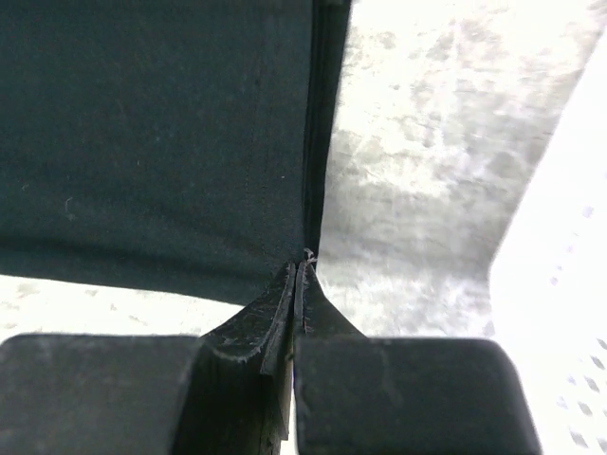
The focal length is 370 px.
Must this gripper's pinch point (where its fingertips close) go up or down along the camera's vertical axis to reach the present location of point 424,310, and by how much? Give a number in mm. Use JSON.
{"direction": "down", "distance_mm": 28}

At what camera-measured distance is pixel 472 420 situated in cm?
3.0

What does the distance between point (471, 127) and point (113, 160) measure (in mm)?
174

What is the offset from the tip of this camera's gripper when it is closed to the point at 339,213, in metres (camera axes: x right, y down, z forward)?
(0.020, -0.024, 0.041)

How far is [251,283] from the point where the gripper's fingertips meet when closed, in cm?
6.1

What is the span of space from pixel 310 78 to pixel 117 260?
0.465ft

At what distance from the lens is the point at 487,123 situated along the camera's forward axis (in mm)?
171

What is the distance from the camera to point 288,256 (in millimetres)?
193

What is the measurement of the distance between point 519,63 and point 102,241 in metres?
0.223

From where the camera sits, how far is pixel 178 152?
0.181 m

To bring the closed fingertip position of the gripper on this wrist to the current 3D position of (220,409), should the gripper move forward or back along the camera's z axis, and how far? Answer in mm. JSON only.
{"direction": "back", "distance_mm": 106}

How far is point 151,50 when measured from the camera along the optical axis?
16.6 cm

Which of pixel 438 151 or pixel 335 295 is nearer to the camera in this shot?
pixel 438 151

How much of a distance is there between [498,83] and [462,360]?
16.8 cm

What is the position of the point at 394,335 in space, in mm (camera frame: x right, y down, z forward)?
(47, 62, 212)

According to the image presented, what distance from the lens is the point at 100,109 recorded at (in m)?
0.177

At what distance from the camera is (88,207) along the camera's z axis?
0.636ft

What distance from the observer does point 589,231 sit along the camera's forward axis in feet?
0.601

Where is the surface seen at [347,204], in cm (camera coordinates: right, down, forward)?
(1.8, -1.1, 18.8)

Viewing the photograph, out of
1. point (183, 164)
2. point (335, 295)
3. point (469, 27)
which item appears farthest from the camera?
point (335, 295)

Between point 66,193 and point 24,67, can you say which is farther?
point 66,193

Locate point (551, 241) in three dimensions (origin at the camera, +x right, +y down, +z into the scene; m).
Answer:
(0.121, 0.008, 0.186)

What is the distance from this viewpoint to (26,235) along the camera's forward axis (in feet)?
0.665

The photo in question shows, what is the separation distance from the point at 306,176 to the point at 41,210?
0.468 feet

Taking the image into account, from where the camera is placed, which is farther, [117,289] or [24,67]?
[117,289]

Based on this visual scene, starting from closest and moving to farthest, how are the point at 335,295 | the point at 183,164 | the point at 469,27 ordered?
the point at 469,27 → the point at 183,164 → the point at 335,295

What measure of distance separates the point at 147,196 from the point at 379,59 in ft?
0.430
